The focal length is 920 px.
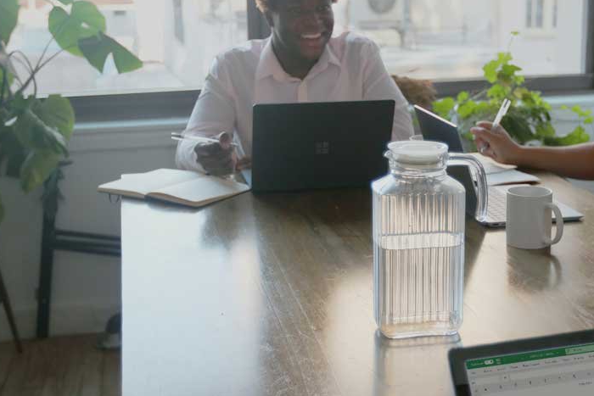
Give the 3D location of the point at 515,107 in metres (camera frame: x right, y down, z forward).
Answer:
(0.79, -0.33, 3.27)

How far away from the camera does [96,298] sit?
3480 millimetres

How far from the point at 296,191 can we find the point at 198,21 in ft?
5.07

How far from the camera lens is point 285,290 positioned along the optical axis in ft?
5.13

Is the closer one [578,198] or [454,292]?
[454,292]

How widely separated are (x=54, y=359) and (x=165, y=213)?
1.43 m

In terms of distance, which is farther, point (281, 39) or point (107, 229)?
point (107, 229)

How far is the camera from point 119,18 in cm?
350

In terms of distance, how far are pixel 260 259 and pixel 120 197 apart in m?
0.62

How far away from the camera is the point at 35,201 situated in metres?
3.37

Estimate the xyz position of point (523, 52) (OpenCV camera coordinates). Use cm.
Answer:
(98, -63, 389)

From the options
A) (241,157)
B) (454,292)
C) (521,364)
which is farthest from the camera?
(241,157)

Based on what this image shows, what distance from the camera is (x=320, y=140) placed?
2.17 m

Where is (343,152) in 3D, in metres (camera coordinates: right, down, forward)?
(0.11, -0.11, 2.20)

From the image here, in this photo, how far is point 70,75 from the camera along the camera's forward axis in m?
3.54

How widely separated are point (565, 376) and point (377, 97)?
195cm

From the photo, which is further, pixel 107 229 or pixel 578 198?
pixel 107 229

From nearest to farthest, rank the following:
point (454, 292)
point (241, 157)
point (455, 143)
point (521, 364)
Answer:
point (521, 364), point (454, 292), point (455, 143), point (241, 157)

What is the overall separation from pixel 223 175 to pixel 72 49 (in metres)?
1.01

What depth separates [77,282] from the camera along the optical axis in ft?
11.3

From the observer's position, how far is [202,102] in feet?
8.61

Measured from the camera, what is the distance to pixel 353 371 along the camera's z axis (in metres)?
1.23

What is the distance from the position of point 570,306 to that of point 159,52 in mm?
2443
